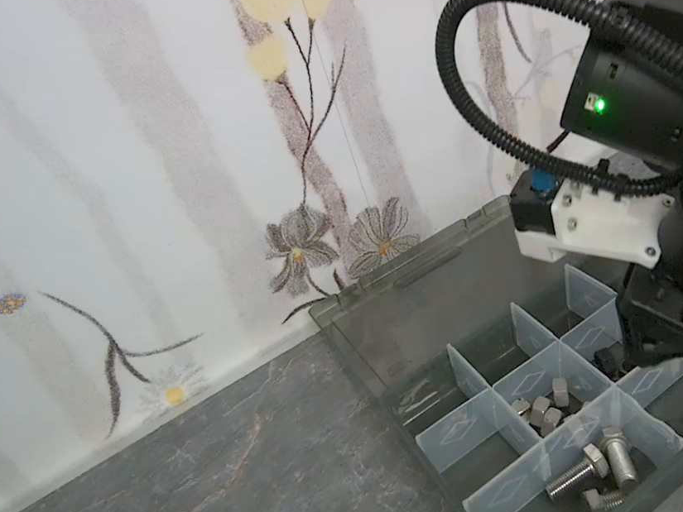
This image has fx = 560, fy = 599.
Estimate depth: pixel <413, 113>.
62.7 centimetres

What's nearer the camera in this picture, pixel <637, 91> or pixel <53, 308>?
pixel <637, 91>

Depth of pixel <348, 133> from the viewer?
60.6 centimetres

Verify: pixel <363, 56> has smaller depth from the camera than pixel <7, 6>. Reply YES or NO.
NO

